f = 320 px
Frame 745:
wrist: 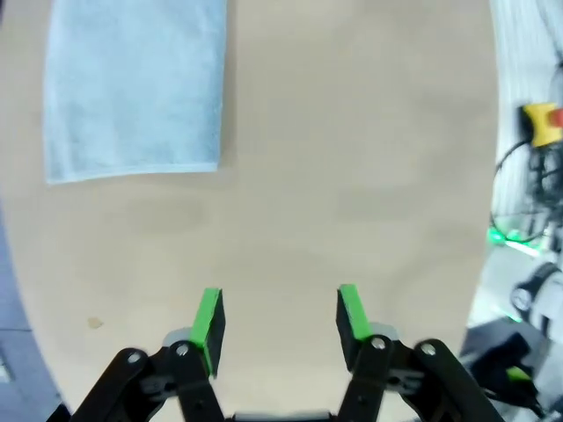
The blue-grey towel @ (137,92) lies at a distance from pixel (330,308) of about 30.1 cm.
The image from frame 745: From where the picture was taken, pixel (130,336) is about 32.1 cm away.
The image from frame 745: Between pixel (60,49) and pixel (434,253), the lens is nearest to pixel (60,49).
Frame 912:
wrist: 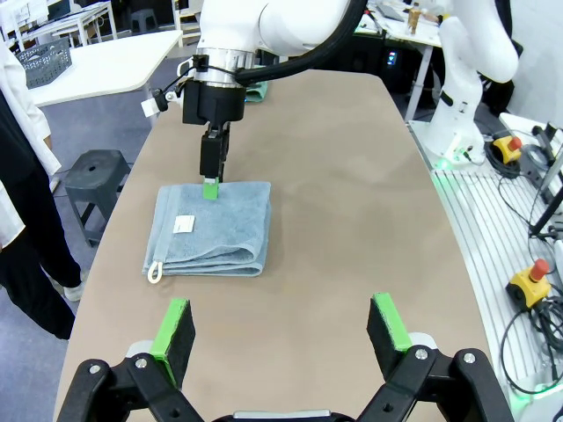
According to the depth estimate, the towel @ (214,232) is 48.6 cm from the camera.
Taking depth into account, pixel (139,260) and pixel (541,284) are 77.5 cm apart.
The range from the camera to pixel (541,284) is 50.3 cm.
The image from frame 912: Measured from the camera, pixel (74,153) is 204.1 cm away.
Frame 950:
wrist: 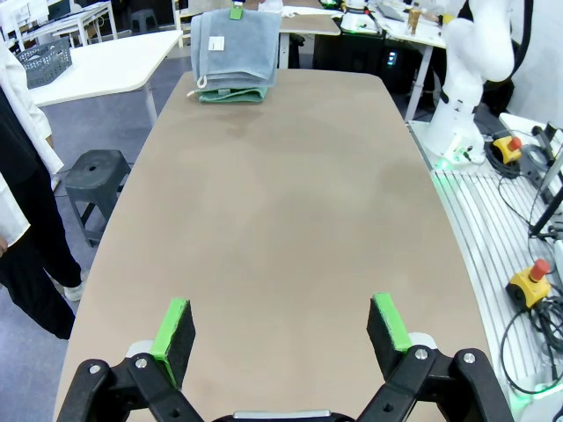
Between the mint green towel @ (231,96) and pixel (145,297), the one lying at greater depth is the mint green towel @ (231,96).
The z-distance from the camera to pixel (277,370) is 35.9 cm.
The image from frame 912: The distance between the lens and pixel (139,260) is 45.4 cm.
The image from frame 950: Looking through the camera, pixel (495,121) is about 248.2 cm away.
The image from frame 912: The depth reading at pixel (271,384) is 34.6 cm.
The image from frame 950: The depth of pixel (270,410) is 32.4 cm.
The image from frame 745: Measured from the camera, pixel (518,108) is 47.2 cm away.
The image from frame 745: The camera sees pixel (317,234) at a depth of 32.3 cm.
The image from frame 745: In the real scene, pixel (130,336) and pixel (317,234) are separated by 24.0 cm, point to point.
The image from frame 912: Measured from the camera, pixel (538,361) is 45.8 cm away.
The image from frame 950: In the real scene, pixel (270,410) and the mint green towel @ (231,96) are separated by 68.4 cm, point to point.
